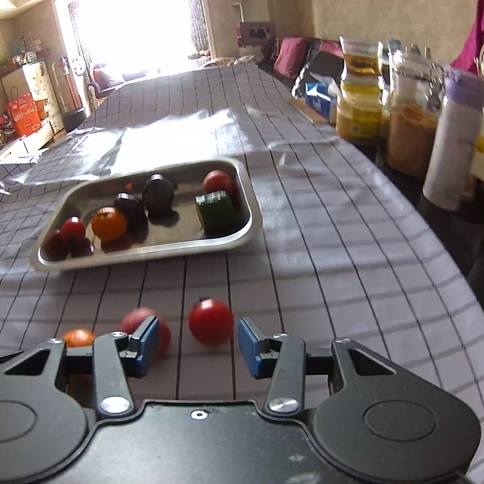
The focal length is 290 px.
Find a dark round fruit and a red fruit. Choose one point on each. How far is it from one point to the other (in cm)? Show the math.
Dark round fruit: at (158, 191), depth ≈ 34.4 cm
Red fruit: at (211, 319), depth ≈ 20.1 cm
Difference in the image plane ≈ 13.5 cm
Depth difference = 34.4 − 20.1 = 14.3 cm
Total distance = √(difference in the image plane² + depth difference²) = √(13.5² + 14.3²) = 19.7 cm
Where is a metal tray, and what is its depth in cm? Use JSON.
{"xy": [171, 231], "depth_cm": 32.5}
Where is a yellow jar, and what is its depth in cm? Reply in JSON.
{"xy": [359, 101], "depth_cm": 38.1}
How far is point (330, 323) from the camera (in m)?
0.210
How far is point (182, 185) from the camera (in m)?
0.378
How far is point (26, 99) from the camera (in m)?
2.721
